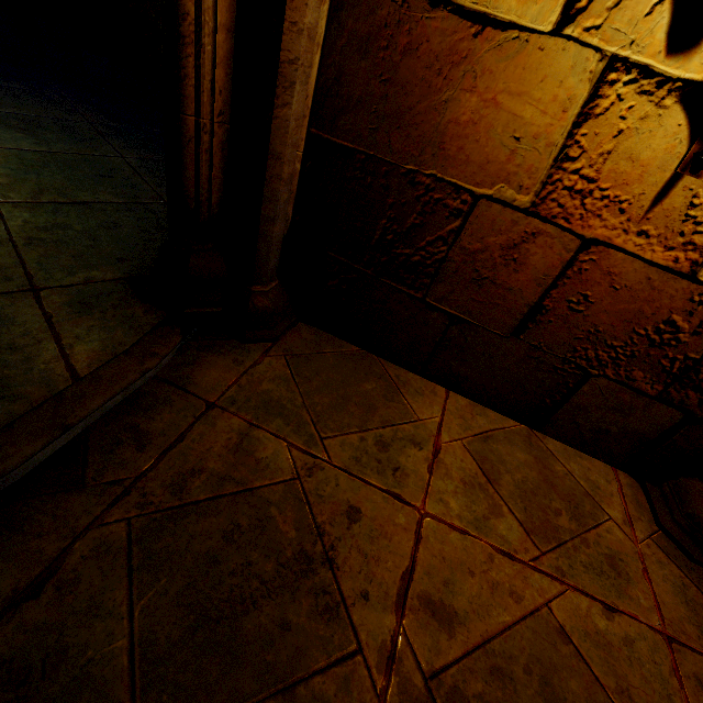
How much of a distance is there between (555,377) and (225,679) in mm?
2046

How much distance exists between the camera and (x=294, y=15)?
1368mm

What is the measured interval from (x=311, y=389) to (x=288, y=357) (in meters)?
0.28

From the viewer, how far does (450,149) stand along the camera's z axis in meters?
1.65

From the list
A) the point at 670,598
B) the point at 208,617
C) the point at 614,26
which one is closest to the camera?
the point at 208,617

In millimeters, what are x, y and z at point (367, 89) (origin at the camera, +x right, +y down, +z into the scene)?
(74, -1222, 1640)

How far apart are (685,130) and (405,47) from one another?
3.81 ft

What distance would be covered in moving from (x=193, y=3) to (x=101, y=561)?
2.08 m

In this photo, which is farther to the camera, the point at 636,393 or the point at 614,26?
the point at 636,393

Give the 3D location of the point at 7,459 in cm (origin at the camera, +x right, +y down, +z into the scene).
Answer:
(-121, 38, 124)

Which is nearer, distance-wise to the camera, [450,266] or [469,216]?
[469,216]

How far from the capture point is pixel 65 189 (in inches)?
111

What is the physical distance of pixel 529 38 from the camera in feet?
4.50

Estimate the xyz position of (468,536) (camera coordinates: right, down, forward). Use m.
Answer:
(0.54, 0.85, 1.61)

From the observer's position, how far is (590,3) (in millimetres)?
1271

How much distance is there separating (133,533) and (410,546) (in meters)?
1.07

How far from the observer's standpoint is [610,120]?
1.41 metres

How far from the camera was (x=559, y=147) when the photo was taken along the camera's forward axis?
1.51 m

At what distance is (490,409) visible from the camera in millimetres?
2338

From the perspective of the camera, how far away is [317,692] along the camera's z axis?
1.08 m

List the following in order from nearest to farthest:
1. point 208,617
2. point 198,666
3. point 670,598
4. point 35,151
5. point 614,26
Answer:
point 198,666 → point 208,617 → point 614,26 → point 670,598 → point 35,151

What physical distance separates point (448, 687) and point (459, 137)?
2.16m

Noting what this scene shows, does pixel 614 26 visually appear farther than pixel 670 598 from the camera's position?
No
